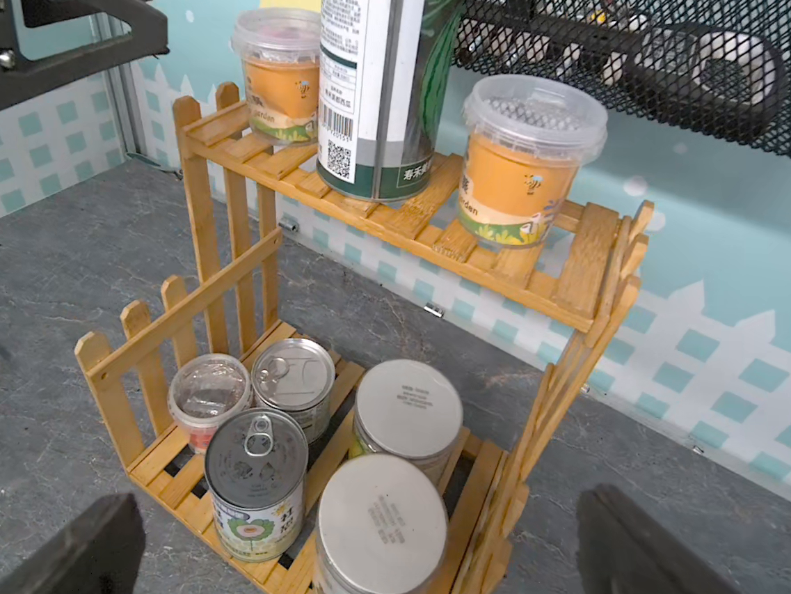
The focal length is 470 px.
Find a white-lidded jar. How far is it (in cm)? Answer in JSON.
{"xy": [383, 512], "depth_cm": 30.8}
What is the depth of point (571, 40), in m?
0.319
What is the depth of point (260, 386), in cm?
41.7
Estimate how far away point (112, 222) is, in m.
0.692
